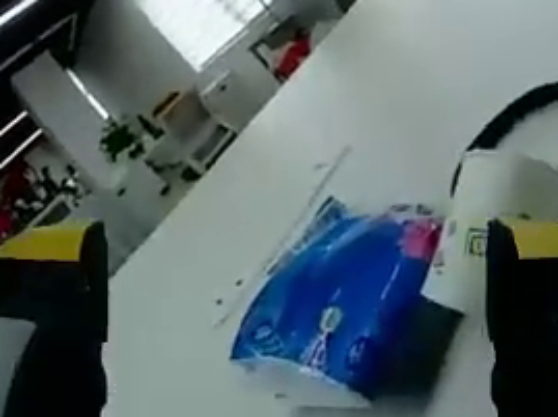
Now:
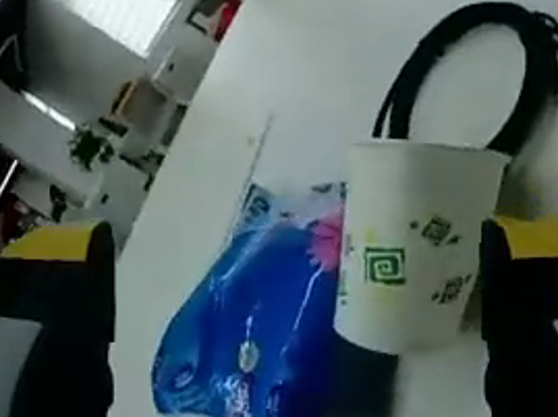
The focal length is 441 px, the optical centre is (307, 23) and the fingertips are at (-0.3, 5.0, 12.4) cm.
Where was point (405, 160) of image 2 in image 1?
[514, 168]
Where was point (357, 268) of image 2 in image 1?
[458, 245]
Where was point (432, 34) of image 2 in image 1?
[518, 101]
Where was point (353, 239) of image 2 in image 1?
[457, 224]
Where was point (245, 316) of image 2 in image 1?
[334, 287]
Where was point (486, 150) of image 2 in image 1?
out of view
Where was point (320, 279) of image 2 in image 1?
[406, 262]
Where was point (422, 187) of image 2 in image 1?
[518, 189]
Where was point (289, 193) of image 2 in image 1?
[362, 210]
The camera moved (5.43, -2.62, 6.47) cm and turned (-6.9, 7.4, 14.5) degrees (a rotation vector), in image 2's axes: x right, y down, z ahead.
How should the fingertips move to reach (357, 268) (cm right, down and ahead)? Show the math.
In image 1: (458, 245)
Lens distortion: large, but it mostly cancels out here
Corrected for the turn = (458, 245) rotated by (6.9, -7.4, -14.5) degrees = (432, 142)
Disparity in y = 142 − 268 = -126 px
Pixels from centre = 142 − 23 = 119 px
Depth = (focal length × move down − pixels from centre × move ahead) ÷ disparity = (441 × (-2.62) − 119 × 6.47) ÷ (-126) = (-1155.42 − 769.93) ÷ (-126) = -1925.35 ÷ (-126) = 15.3 cm
Right of the camera ≈ 2.0 cm
Down from the camera ≈ 9.6 cm
From the fingertips = (right, down, depth) − fingertips = (2.0, 9.6, 15.3) − (-0.3, 5.0, 12.4) = (2.3, 4.6, 2.9) cm
If I closed now, would that point be between the fingertips? no
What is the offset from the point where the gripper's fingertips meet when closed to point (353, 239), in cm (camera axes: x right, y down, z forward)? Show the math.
In image 1: (457, 224)
Lens distortion: large, but it mostly cancels out here
Corrected for the turn = (457, 224) rotated by (6.9, -7.4, -14.5) degrees = (427, 124)
Disparity in y = 124 − 239 = -115 px
Pixels from centre = 124 − 23 = 101 px
Depth = (focal length × move down − pixels from centre × move ahead) ÷ disparity = (441 × (-2.62) − 101 × 6.47) ÷ (-115) = (-1155.42 − 653.47) ÷ (-115) = -1808.89 ÷ (-115) = 15.7 cm
Right of the camera ≈ 1.8 cm
Down from the camera ≈ 8.4 cm
From the fingertips = (right, down, depth) − fingertips = (1.8, 8.4, 15.7) − (-0.3, 5.0, 12.4) = (2.1, 3.4, 3.3) cm
If I closed now, would that point be between the fingertips? no
